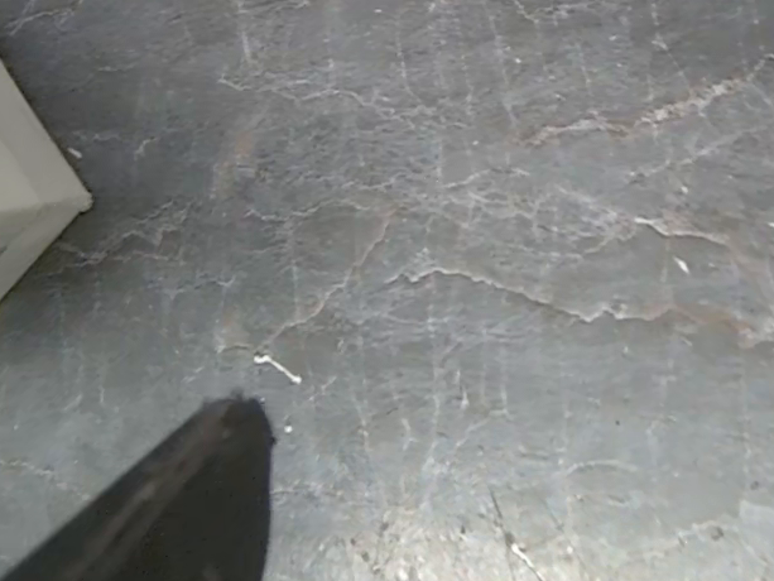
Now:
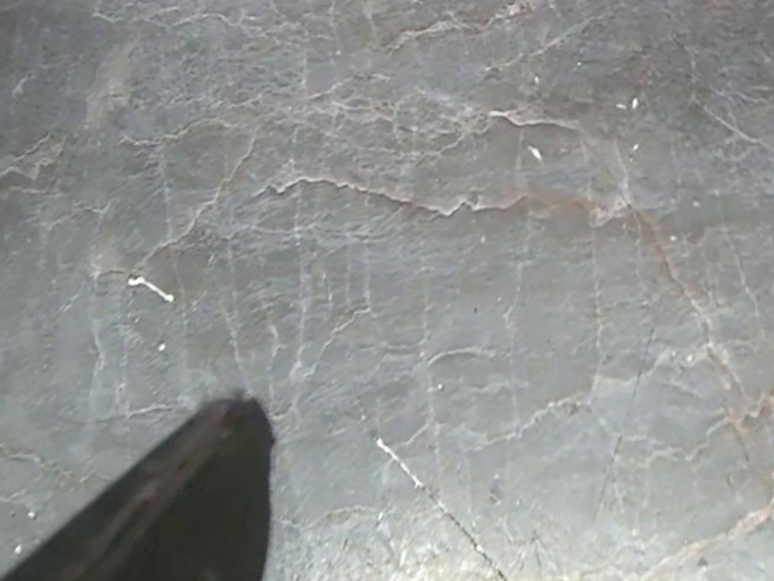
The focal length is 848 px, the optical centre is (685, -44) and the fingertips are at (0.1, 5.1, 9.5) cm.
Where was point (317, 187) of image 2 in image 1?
[452, 280]
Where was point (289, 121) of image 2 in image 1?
[424, 209]
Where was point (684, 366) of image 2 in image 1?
out of view
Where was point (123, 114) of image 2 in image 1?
[249, 186]
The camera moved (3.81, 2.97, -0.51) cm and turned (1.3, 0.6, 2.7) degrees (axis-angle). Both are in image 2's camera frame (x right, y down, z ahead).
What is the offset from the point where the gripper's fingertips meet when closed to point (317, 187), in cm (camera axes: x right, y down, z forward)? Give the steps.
Same point in image 1: (452, 280)
Lens distortion: small
Corrected for the turn = (452, 280) rotated by (-1.3, -0.6, -2.7) degrees = (456, 314)
Shift in x = 456 − 317 = 139 px
Pixels from centre = 456 − 685 = -229 px
Depth = (focal length × move right − pixels from centre × move ahead) / shift = (848 × 3.81 − (-229) × (-0.51)) / 139 = (3230.88 − 116.79) / 139 = 3114.09 / 139 = 22.4 cm
Right of the camera ≈ -9.7 cm
Down from the camera ≈ 5.7 cm
Offset = (right, down, depth) − fingertips = (-9.7, 5.7, 22.4) − (0.1, 5.1, 9.5) = (-9.8, 0.6, 12.9) cm
Would closing now pinch that exact spot? no
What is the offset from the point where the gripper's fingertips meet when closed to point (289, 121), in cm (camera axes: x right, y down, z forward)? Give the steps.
Same point in image 1: (424, 209)
Lens distortion: small
Corrected for the turn = (424, 209) rotated by (-1.3, -0.6, -2.7) degrees = (425, 243)
Shift in x = 425 − 289 = 136 px
Pixels from centre = 425 − 685 = -260 px
Depth = (focal length × move right − pixels from centre × move ahead) / shift = (848 × 3.81 − (-260) × (-0.51)) / 136 = (3230.88 − 132.6) / 136 = 3098.28 / 136 = 22.8 cm
Right of the camera ≈ -10.6 cm
Down from the camera ≈ 4.1 cm
Offset = (right, down, depth) − fingertips = (-10.6, 4.1, 22.8) − (0.1, 5.1, 9.5) = (-10.7, -1.0, 13.3) cm
Would closing now pinch that exact spot? no
